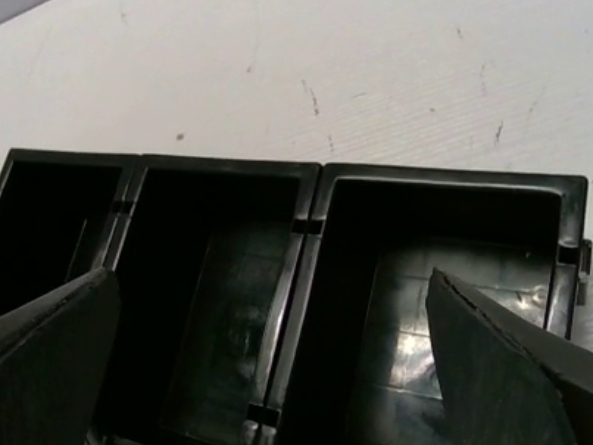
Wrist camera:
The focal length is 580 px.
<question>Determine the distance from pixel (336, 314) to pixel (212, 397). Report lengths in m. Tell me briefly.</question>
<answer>Around 0.114 m, point to point.</answer>
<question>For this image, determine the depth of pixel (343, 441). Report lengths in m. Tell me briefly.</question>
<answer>That's 0.314 m.</answer>
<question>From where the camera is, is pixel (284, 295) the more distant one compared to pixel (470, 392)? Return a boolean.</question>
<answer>true</answer>
